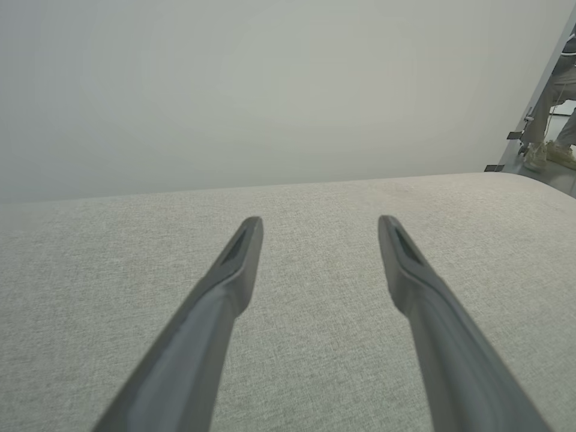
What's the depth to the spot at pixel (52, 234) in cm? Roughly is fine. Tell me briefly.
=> The spot at pixel (52, 234) lies at roughly 28 centimeters from the camera.
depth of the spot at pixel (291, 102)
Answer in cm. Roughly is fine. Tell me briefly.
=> The spot at pixel (291, 102) lies at roughly 54 centimeters from the camera.
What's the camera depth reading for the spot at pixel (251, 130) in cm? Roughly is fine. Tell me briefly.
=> Relative to the camera, the spot at pixel (251, 130) sits at a depth of 56 centimeters.
